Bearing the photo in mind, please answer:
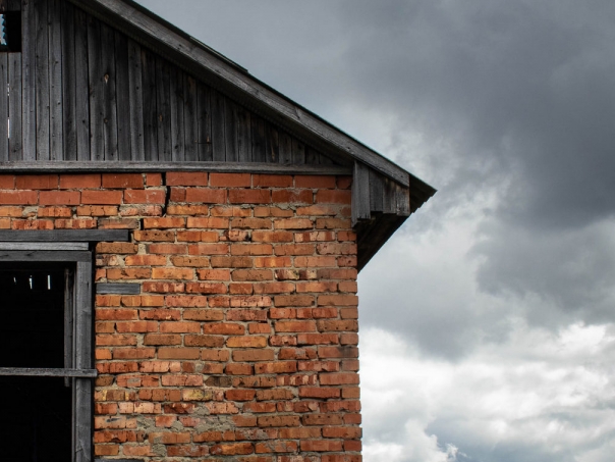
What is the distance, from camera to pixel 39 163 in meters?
7.97

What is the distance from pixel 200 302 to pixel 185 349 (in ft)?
1.17

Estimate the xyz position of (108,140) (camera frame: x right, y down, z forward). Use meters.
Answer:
(-1.51, -0.69, 8.18)

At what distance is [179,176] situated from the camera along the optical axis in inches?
322

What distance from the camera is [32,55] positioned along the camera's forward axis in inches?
328

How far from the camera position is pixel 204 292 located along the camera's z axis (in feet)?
26.3

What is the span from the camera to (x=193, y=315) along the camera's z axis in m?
7.97

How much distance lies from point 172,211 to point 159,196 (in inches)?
6.0

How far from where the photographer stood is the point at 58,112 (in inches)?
323

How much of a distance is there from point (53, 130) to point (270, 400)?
8.47ft

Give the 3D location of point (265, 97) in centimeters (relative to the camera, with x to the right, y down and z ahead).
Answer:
(-32, -99, 817)

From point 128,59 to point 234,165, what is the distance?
119cm

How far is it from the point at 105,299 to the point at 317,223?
1.67 meters

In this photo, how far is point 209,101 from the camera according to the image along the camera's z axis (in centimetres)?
840

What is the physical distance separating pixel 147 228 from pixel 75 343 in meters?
0.98

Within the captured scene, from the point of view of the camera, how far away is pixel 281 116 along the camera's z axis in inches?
324

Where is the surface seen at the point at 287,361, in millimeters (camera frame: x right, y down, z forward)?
(-156, 943, 7988)

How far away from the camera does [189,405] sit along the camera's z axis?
783 cm
